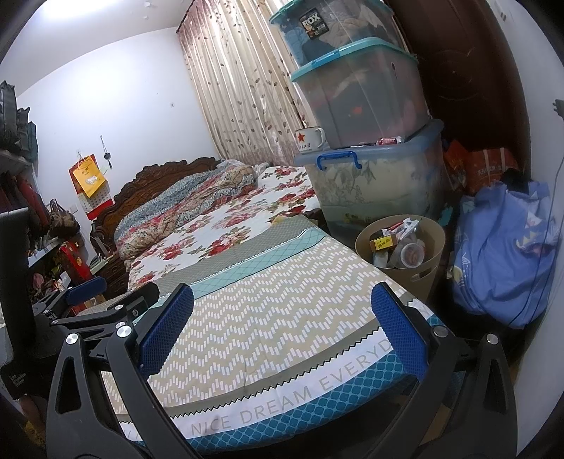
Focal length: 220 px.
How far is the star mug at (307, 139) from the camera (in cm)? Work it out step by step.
Real span ≈ 10.1 cm
Opposite edges: (296, 142), (325, 136)
Span in pixels = √((325 − 296)² + (142 − 136)²) = 30 px
Depth = focal length × real span / span in pixels = 220 × 10.1 / 30 = 74.1 cm
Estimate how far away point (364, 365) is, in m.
0.220
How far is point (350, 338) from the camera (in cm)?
26.6
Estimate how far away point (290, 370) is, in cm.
24.8
